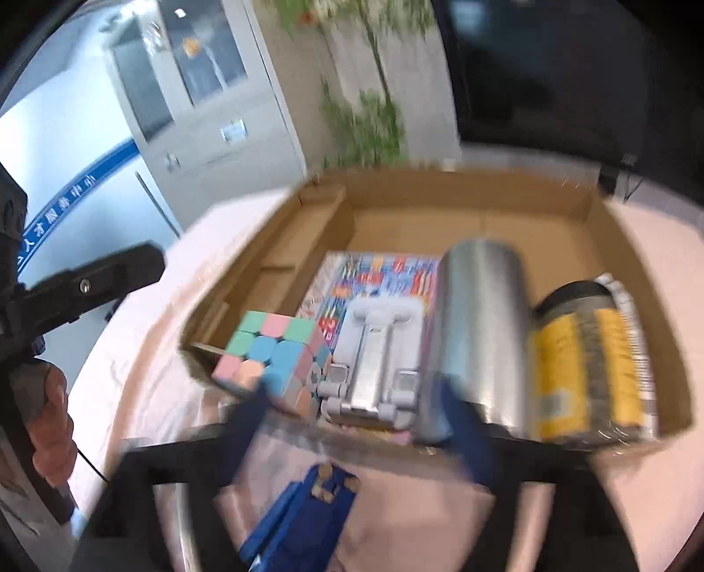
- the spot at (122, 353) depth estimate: 14.1 in
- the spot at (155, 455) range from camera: 2.2 in
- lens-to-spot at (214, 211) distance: 26.7 in
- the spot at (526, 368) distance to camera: 5.3 in
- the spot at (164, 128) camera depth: 28.5 in
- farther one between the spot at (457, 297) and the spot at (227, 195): The spot at (227, 195)
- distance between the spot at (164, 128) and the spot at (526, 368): 50.2 in
